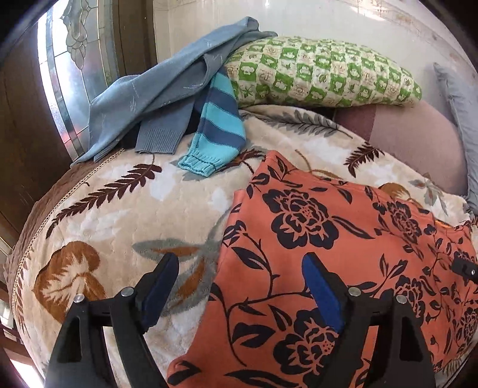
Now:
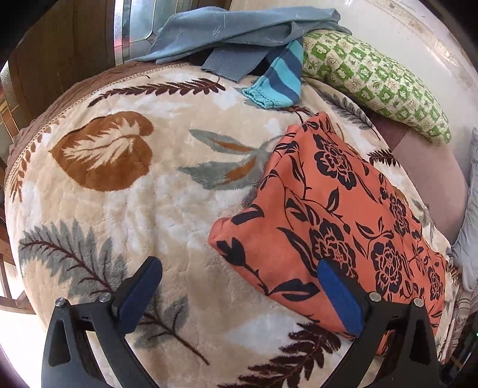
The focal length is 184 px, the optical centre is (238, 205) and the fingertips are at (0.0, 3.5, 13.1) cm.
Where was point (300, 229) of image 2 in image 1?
[259, 356]
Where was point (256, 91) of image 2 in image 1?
[193, 158]
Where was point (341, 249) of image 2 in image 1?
[331, 335]
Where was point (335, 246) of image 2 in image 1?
[321, 337]
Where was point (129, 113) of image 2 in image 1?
[76, 245]
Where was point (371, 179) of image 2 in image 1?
[358, 203]
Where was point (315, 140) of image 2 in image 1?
[267, 202]
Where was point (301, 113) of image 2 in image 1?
[250, 161]
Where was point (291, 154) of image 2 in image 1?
[236, 243]
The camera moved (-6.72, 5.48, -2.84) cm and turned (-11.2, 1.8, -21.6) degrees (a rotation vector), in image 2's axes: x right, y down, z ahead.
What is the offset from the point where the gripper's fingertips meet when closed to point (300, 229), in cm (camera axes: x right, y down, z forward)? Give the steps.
Same point in image 1: (259, 356)
Lens distortion: too large to triangulate
Estimated depth ≈ 13.1 cm
Right of the camera ≈ 4.7 cm
Down from the camera ≈ 1.8 cm
From the fingertips = (right, down, depth) - fingertips = (4.7, 1.8, 13.1) - (0.0, 3.5, 13.1) = (4.7, -1.7, 0.0) cm
Between the fingers? maybe
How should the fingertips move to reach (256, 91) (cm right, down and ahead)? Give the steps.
Same point in image 1: (193, 158)
Lens distortion: too large to triangulate
Estimated depth ≈ 26.9 cm
Right of the camera ≈ 3.1 cm
Down from the camera ≈ -19.5 cm
From the fingertips = (right, down, depth) - fingertips = (3.1, -19.5, 26.9) - (0.0, 3.5, 13.1) = (3.1, -23.0, 13.8) cm
Between the fingers? no
